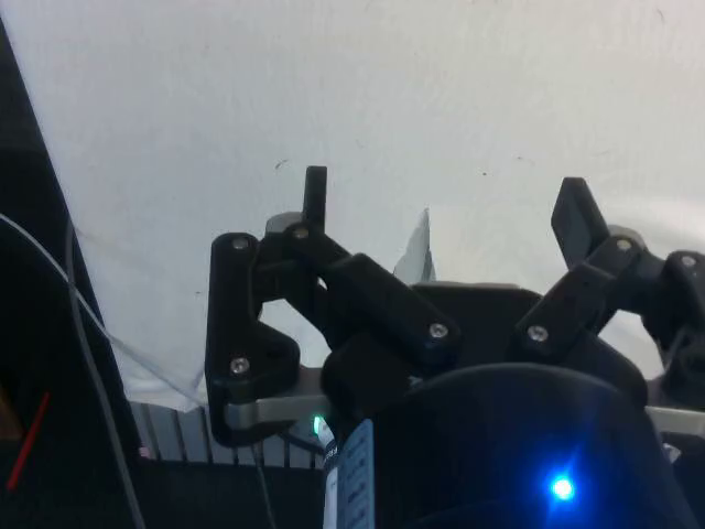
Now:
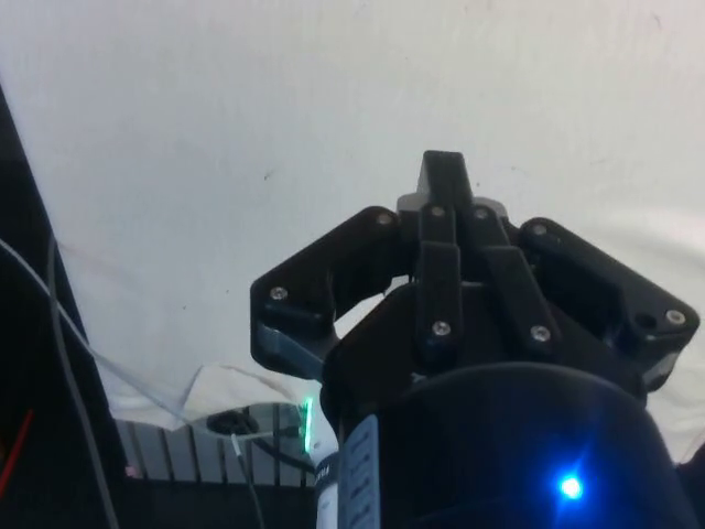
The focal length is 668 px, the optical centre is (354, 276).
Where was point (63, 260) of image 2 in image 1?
[81, 246]
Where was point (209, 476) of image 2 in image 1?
[221, 458]
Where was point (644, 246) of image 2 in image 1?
[648, 236]
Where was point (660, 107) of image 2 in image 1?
[663, 100]
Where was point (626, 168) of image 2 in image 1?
[630, 159]
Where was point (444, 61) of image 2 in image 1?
[452, 54]
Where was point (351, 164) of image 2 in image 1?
[361, 155]
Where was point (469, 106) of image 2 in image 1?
[476, 98]
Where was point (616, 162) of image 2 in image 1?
[620, 154]
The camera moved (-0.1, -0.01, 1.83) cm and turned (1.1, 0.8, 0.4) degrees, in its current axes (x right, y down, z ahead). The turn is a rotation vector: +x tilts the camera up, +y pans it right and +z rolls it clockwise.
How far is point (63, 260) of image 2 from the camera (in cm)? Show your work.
In image 1: (81, 246)
Lens distortion: small
Without the rotation = (81, 246) rotated by (-1.1, -0.8, -0.4) degrees = (70, 261)
Disparity in x = 70 − 63 = 7 px, too small to triangulate
Depth by eye ≈ 71.7 cm
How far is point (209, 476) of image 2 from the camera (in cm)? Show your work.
In image 1: (221, 458)
Lens distortion: small
Without the rotation = (221, 458) rotated by (-1.1, -0.8, -0.4) degrees = (212, 473)
Disparity in x = 212 − 209 = 3 px, too small to triangulate
Depth by eye ≈ 102.4 cm
